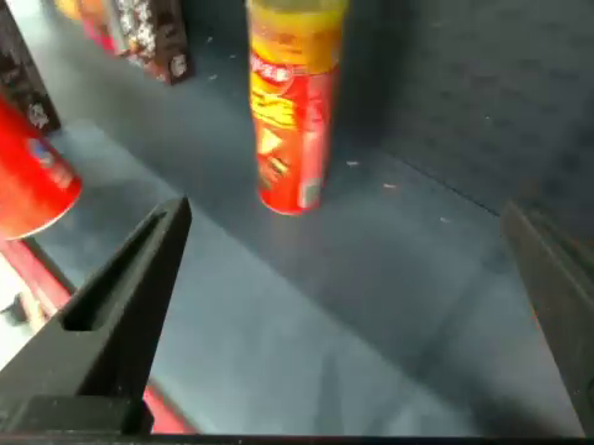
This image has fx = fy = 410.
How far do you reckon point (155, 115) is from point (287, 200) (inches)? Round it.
9 in
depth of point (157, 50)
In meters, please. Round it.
0.53 m
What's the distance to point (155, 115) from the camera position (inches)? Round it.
20 in
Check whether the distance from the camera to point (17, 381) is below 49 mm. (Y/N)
N
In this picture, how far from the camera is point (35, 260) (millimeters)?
379 mm
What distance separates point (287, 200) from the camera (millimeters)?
411 mm
